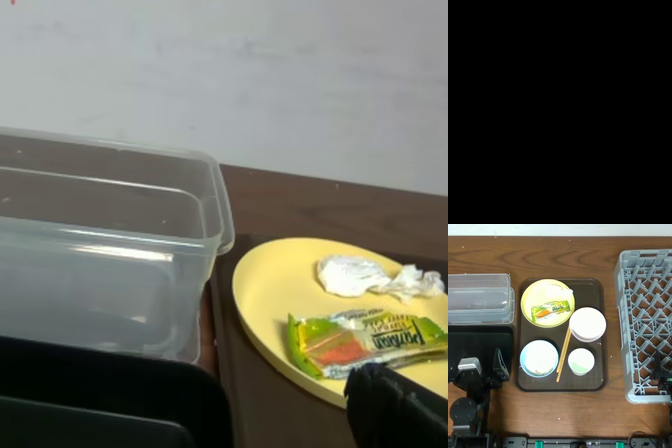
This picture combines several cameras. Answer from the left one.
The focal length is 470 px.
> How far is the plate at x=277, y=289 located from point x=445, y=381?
Roughly 13.0cm.
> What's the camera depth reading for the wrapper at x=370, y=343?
Roughly 36.7cm.
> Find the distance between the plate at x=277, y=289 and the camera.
Roughly 40.3cm.
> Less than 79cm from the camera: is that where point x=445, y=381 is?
Yep.
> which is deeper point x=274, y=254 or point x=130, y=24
Point x=130, y=24.
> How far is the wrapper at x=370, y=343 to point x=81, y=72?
Roughly 43.0cm.
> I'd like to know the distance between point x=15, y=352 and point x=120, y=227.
Roughly 16.7cm.
